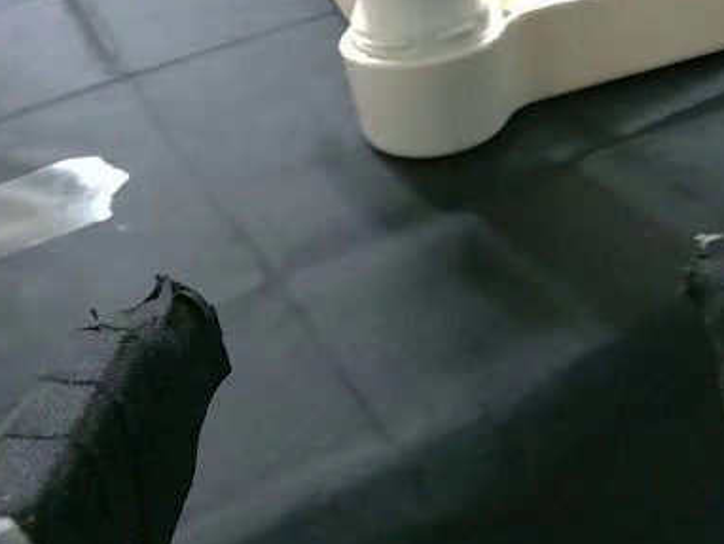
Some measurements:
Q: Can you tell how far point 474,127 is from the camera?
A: The depth is 25.3 cm.
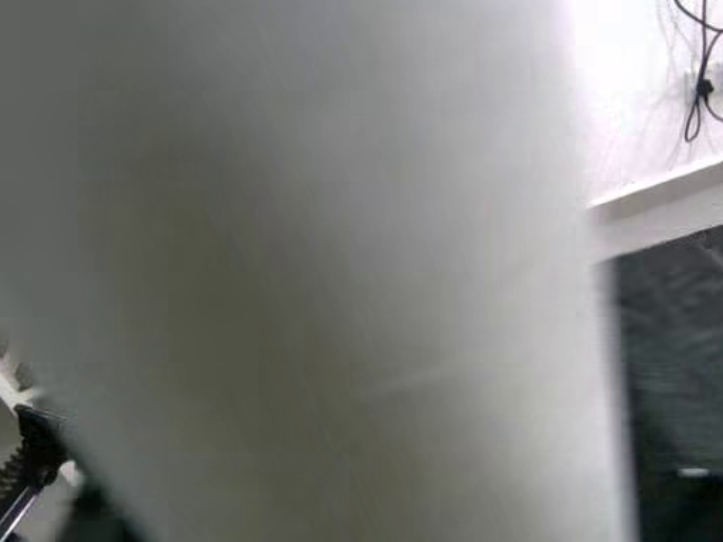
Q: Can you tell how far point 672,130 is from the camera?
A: The depth is 137.3 cm.
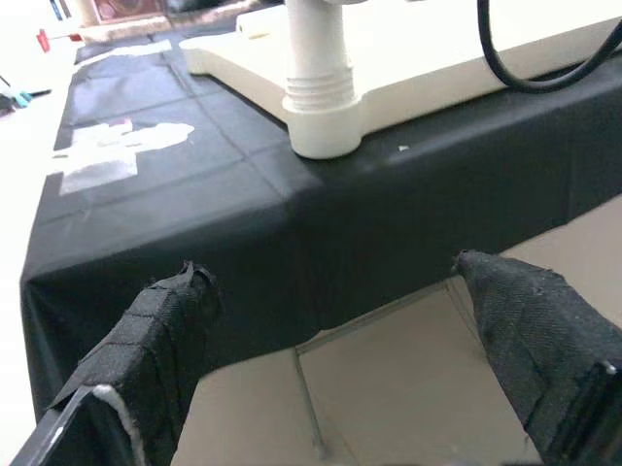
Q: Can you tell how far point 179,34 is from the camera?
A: The depth is 80.5 cm.
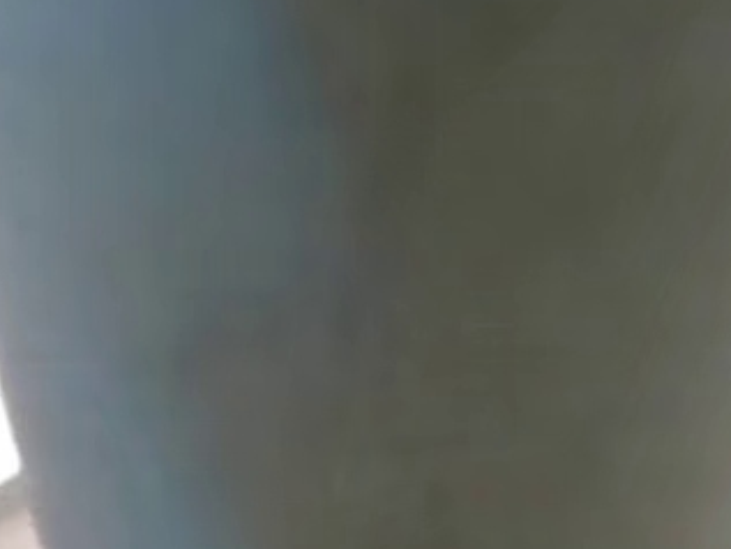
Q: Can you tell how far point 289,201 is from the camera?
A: The depth is 4.2 cm.
